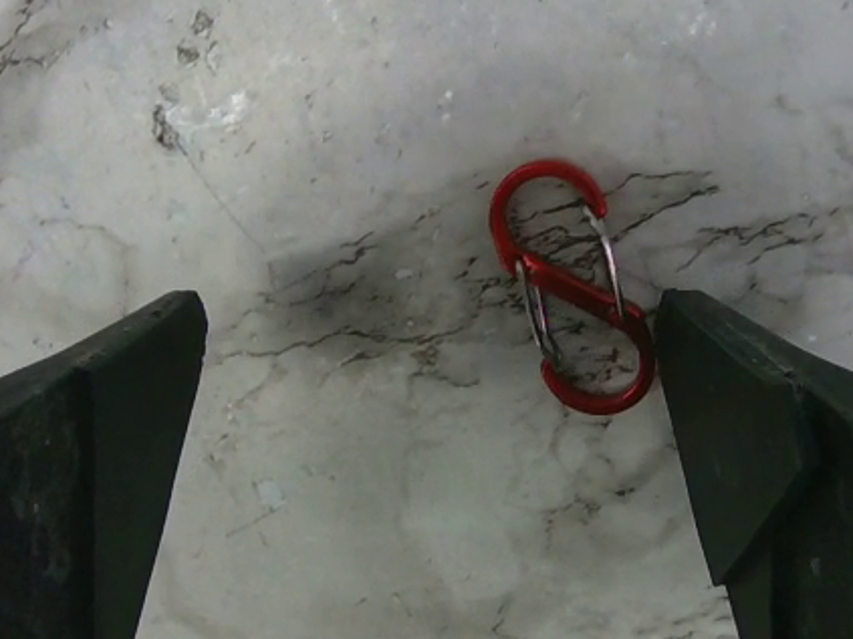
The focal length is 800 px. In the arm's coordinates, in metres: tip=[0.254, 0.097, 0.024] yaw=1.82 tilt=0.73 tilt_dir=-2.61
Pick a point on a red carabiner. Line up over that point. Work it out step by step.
Red carabiner: at (539, 275)
Going straight down, the gripper lands at: (445, 288)
Error right in the picture ≈ 0.020 m
Error up in the picture ≈ 0.004 m
Picture right, in the arm's axes = (cos(yaw), sin(yaw)) = (cos(1.82), sin(1.82)) = (-0.247, 0.969)
Picture up, in the arm's axes = (-sin(yaw), cos(yaw)) = (-0.969, -0.247)
Move = error right * picture right + error up * picture up = 0.020 * (-0.247, 0.969) + 0.004 * (-0.969, -0.247) = (-0.009, 0.018) m
Goal = tip + move = (0.254, 0.097) + (-0.009, 0.018) = (0.245, 0.115) m
Length of the move = sqrt((-0.009)^2 + 0.018^2) = 0.02012 m
Already lined up (within 0.02 m)? 0.02012 >= 0.02, so no
